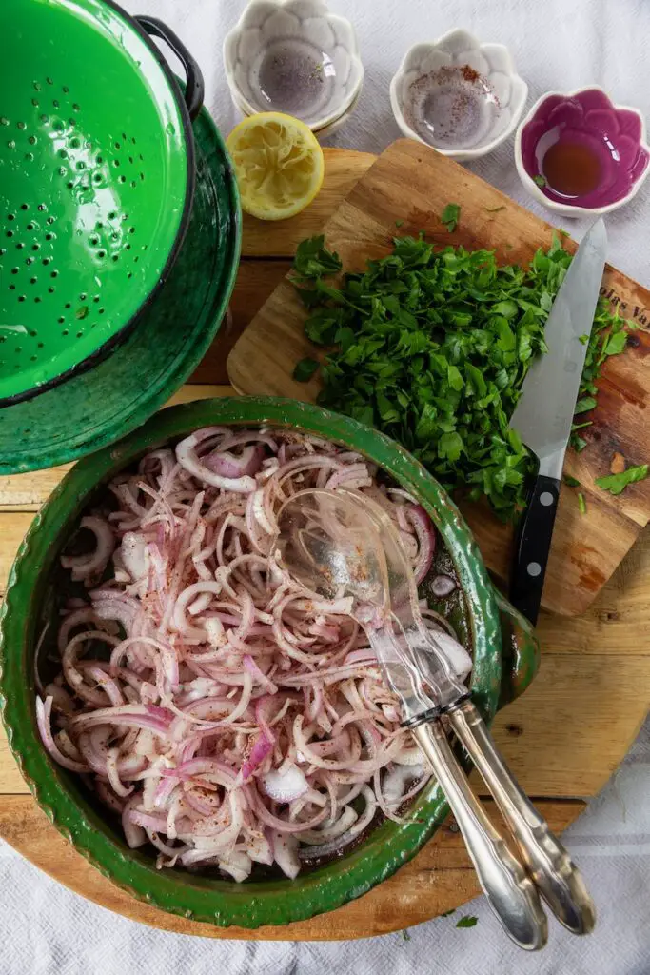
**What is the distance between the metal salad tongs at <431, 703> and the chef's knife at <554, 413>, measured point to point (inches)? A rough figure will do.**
Around 8in.

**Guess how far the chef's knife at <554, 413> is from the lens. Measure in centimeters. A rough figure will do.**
Around 70cm.

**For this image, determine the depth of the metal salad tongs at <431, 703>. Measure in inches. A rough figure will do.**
Around 24in.

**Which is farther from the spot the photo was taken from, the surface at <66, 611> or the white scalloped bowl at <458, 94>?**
The white scalloped bowl at <458, 94>.

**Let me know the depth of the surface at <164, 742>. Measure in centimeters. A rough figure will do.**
Around 64cm.

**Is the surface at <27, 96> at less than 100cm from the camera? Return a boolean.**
True

